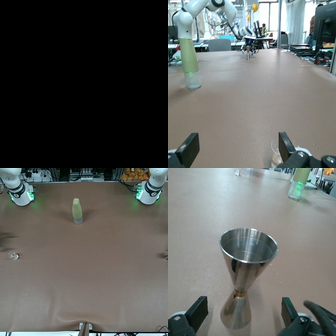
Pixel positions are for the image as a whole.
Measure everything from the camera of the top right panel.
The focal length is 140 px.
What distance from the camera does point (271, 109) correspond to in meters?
0.472

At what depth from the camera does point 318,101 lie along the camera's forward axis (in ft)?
1.698

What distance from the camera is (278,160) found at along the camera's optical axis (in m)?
0.267

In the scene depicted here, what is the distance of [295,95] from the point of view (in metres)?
0.570

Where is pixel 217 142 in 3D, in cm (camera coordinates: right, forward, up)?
(-8.8, 33.9, -14.8)

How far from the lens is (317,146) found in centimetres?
32.4

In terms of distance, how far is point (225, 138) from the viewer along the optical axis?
351 millimetres

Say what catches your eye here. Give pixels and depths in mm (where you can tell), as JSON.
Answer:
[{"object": "glass", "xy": [274, 154]}, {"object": "bottle", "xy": [190, 62], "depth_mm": 596}]

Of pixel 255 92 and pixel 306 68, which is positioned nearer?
pixel 255 92

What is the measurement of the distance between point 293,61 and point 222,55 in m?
0.783

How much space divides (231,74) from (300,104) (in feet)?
1.597

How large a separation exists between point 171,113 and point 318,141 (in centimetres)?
46.1

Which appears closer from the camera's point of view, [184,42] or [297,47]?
[184,42]

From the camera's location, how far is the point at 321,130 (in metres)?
0.374

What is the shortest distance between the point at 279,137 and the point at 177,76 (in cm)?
84.5

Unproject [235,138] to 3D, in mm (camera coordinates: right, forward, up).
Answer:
(-43, 350, -142)

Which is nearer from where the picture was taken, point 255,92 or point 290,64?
point 255,92

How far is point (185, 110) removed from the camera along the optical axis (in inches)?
18.61
